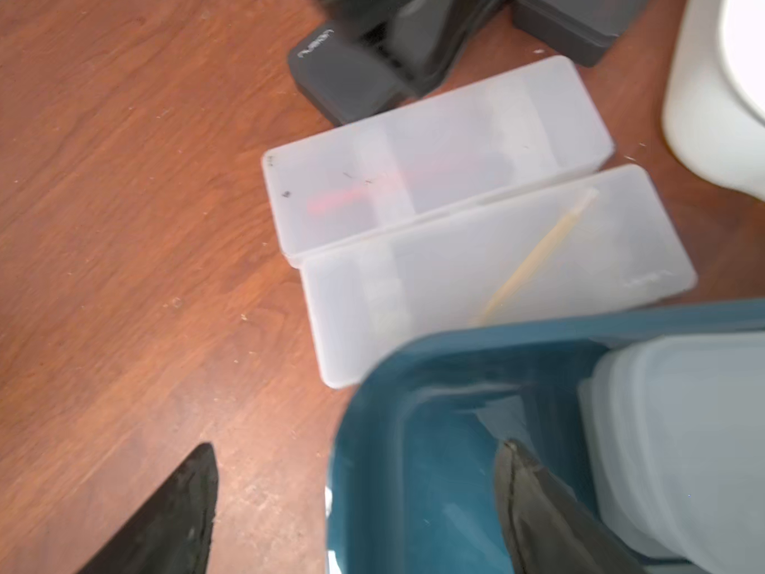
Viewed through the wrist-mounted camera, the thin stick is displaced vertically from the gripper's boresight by 7 mm up.
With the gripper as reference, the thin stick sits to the right.
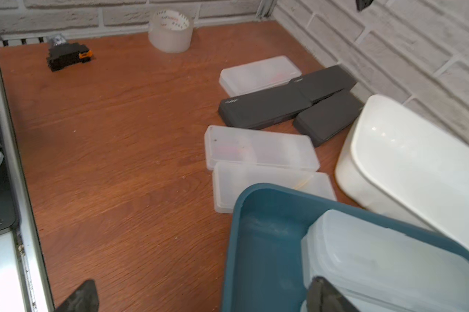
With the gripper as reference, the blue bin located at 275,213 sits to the right.
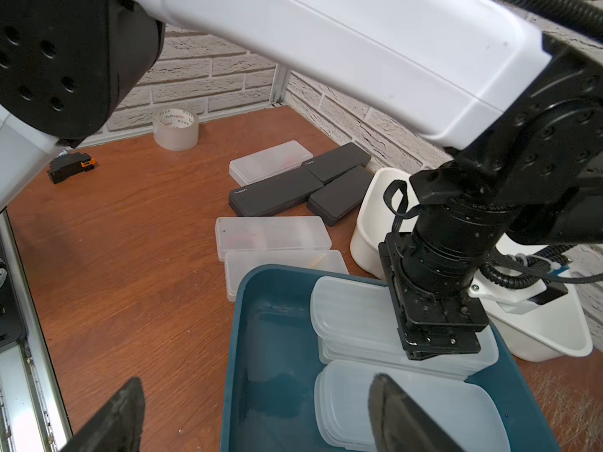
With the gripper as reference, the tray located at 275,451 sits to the right.
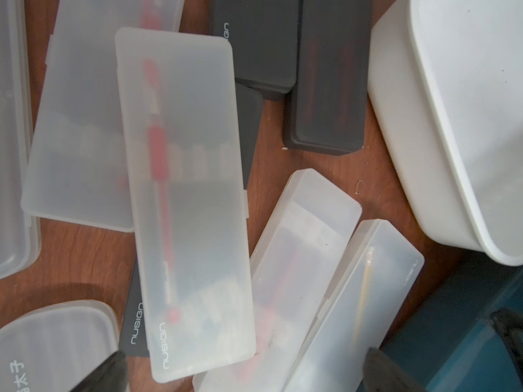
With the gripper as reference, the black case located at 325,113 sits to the right.
